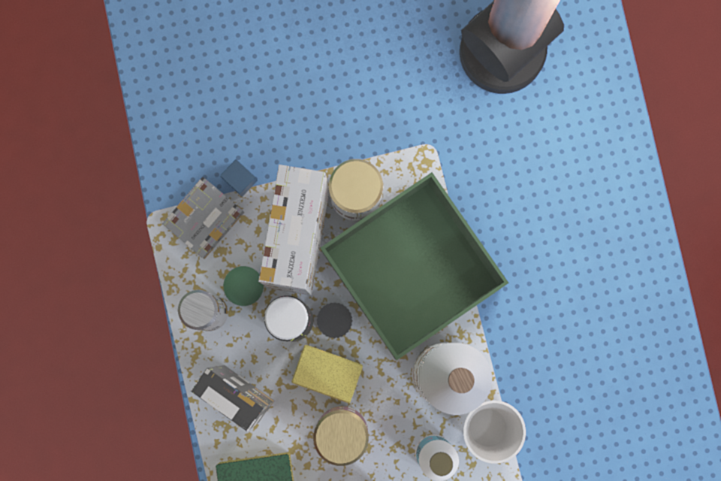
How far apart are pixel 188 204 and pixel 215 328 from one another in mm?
182

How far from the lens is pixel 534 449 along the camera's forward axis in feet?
5.527

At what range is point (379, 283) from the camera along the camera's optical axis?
5.580ft

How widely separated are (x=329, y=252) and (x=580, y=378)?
40.0 centimetres

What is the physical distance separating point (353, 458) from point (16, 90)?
4.852 feet

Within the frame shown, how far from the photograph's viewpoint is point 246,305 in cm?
166.8

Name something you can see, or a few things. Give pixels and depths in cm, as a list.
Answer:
- ball (242,285): 164.6 cm
- box (232,396): 149.3 cm

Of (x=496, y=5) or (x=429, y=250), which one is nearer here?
(x=496, y=5)

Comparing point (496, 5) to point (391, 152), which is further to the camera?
point (391, 152)

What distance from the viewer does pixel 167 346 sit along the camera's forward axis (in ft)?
8.608

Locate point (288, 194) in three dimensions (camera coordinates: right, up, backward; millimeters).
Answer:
(-92, 59, -1519)

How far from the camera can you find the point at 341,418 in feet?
5.177

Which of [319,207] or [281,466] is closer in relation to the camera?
[319,207]

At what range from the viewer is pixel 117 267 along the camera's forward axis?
8.657 ft

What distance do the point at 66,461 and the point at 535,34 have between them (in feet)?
5.180

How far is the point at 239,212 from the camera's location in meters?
1.688

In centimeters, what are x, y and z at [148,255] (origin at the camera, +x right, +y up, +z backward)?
(-47.2, -3.4, -264.1)

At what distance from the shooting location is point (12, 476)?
8.524 feet
